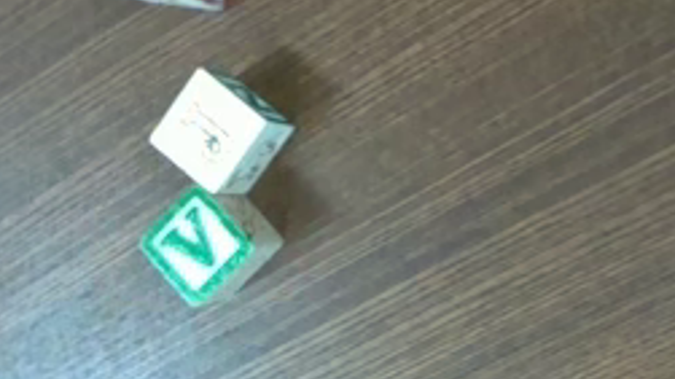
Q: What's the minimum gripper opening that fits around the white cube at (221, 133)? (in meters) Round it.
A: About 0.04 meters.
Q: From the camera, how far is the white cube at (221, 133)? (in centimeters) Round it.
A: About 28 centimeters.
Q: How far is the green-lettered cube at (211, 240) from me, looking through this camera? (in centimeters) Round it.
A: About 28 centimeters.
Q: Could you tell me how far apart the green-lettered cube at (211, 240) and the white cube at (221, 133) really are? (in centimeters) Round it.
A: About 3 centimeters.
